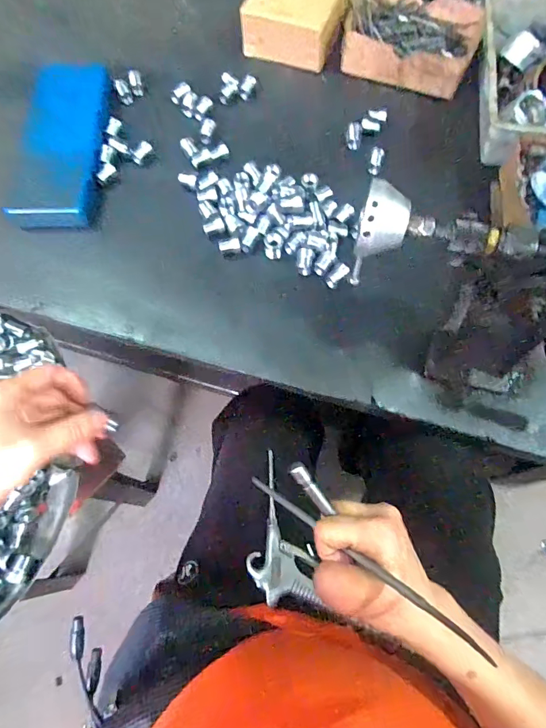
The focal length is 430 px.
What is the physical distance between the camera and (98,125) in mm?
536

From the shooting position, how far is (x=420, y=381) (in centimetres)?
45.4

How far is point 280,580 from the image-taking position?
17.71 inches

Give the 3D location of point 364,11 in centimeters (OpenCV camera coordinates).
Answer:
(12.6, -48.6, 59.0)

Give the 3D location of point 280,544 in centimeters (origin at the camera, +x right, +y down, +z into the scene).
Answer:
(0.8, 19.9, 47.0)

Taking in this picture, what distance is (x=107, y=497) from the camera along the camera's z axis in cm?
89.9

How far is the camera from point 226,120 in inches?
22.50

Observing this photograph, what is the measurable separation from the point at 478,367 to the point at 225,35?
606mm

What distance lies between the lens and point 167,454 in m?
0.996

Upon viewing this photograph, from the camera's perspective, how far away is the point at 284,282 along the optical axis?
1.645 feet

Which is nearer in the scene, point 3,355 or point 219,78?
point 3,355

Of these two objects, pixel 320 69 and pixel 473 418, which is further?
pixel 320 69

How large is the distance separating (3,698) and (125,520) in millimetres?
329

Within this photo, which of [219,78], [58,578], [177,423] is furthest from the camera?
[177,423]

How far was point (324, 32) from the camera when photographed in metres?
0.576

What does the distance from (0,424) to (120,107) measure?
47.9 centimetres

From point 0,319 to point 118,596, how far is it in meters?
0.632

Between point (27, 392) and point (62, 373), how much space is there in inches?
1.12

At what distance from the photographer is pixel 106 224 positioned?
519 millimetres

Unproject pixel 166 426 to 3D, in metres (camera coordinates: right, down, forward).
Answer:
(-0.254, 0.148, 1.010)

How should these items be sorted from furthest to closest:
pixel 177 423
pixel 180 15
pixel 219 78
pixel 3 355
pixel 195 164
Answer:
pixel 177 423 → pixel 180 15 → pixel 219 78 → pixel 195 164 → pixel 3 355

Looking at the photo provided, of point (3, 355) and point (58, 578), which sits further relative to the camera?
point (58, 578)

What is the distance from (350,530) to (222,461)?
0.961 ft
